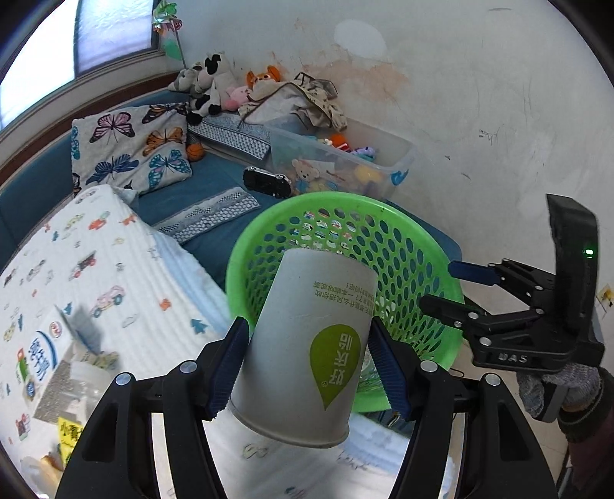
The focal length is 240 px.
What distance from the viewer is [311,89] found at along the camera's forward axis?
69.4 cm

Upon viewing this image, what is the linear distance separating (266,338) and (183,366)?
0.120 ft

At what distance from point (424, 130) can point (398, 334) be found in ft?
2.192

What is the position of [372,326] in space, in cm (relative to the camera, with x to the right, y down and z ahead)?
(3.2, 3.1, 10.8)

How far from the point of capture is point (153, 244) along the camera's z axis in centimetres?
23.9

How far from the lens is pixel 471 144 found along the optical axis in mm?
549

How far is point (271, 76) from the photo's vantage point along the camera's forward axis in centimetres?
77.4

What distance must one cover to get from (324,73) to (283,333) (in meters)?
0.947

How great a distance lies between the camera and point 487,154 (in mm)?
531

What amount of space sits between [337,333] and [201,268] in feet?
0.614

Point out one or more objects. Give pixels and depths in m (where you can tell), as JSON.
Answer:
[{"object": "green mesh basket", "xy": [422, 246]}, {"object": "printed quilt", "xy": [96, 269]}, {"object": "butterfly pillow", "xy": [131, 150], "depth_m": 0.703}, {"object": "grey paper cup", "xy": [307, 346], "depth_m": 0.087}, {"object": "black toy car", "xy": [269, 182], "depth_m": 0.758}, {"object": "milk carton", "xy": [42, 357]}]

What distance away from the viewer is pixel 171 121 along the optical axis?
0.818 m

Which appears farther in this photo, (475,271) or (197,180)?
(197,180)

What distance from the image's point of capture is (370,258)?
14.65 inches

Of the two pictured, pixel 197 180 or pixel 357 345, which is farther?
pixel 197 180

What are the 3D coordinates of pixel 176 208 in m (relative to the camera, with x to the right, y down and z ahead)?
(-0.458, -0.187, 0.733)

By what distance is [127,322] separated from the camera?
175 mm
